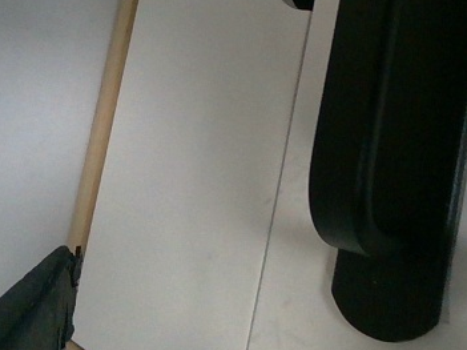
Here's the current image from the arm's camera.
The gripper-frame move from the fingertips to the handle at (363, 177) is 0.8 in right, 0.2 in up and 0.7 in forward.
